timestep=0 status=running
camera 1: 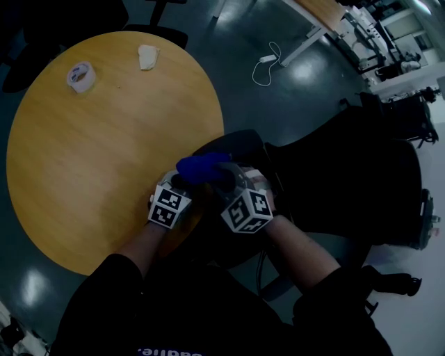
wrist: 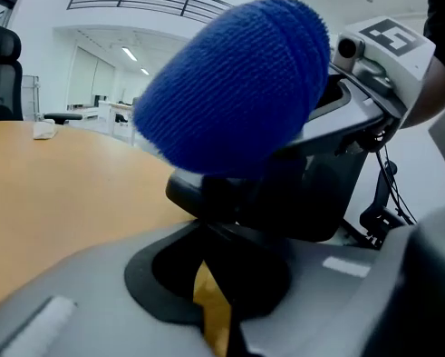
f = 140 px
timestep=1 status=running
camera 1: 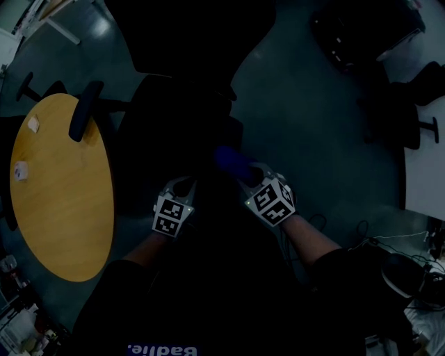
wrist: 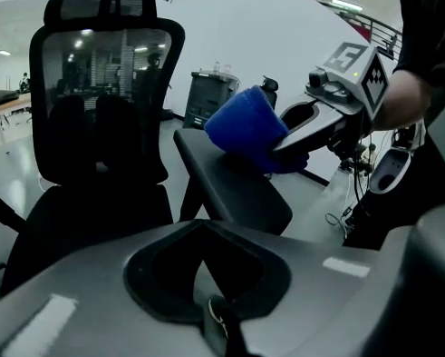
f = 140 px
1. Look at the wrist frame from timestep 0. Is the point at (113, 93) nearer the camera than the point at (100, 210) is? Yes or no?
no
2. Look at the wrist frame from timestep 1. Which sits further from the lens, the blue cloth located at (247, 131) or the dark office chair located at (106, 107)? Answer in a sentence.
The dark office chair is deeper.
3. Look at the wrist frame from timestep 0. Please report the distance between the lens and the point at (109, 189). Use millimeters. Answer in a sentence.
Its depth is about 170 millimetres.
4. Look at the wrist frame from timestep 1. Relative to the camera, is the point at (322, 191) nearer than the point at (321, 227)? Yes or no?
no
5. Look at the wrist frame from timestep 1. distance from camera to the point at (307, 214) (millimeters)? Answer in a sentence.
It's roughly 1410 millimetres from the lens.
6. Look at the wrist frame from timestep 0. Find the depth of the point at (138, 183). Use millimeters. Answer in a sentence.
The point at (138, 183) sits about 213 millimetres away.
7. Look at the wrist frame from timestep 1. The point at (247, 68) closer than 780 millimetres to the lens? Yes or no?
no
